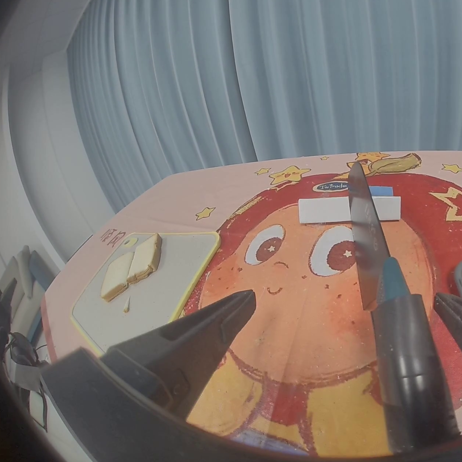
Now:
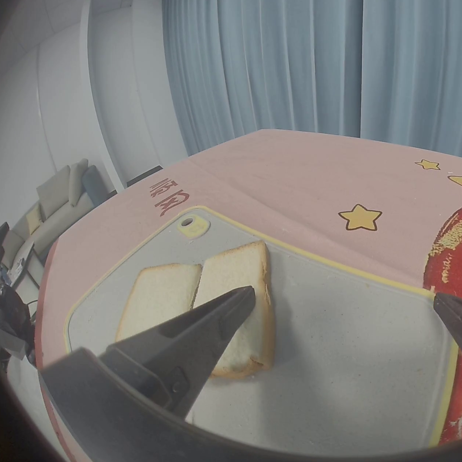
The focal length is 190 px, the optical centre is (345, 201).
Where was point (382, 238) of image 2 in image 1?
[210, 218]
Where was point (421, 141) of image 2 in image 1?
[306, 147]
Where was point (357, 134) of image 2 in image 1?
[255, 156]
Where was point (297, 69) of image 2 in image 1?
[193, 111]
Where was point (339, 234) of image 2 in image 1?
[193, 222]
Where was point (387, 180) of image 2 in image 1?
[229, 189]
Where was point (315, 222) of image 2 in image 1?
[184, 221]
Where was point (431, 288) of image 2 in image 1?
[219, 231]
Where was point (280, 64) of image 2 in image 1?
[179, 109]
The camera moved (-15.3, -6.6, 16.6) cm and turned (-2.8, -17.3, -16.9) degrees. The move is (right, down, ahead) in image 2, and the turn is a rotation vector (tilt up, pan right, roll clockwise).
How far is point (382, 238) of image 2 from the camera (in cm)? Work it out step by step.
Match in image 1: (210, 218)
Lens distortion: too large to triangulate
Estimated depth ≈ 14.6 cm
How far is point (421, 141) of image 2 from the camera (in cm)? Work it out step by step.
Match in image 1: (306, 147)
Lens distortion: too large to triangulate
Estimated depth ≈ 77.5 cm
